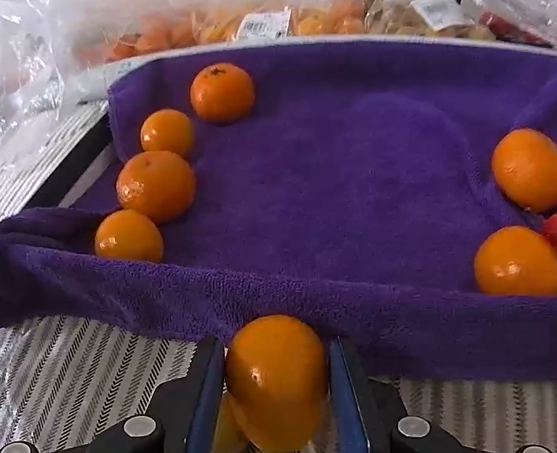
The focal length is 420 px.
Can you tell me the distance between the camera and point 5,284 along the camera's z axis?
180mm

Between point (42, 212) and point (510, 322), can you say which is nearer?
point (510, 322)

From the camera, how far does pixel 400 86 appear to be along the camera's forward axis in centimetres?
26.5

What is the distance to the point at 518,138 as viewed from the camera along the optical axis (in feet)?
0.551

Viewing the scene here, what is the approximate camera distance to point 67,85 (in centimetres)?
33.4

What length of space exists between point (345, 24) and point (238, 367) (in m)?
0.311

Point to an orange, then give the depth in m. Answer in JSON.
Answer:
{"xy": [277, 377], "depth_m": 0.107}

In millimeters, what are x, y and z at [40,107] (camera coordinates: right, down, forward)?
(-218, -111, 328)

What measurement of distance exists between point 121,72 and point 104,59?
0.093 feet

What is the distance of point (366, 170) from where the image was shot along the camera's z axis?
21.6cm

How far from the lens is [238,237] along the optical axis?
0.654ft

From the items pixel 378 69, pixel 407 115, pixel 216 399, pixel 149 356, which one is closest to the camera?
pixel 216 399

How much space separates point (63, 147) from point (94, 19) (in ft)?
0.443

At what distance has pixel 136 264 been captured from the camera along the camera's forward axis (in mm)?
154

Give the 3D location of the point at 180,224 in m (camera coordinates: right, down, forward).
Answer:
(-0.051, -0.001, 0.212)

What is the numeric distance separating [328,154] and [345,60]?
0.290ft

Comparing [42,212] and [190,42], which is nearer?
[42,212]

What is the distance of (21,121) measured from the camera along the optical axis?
0.312 metres
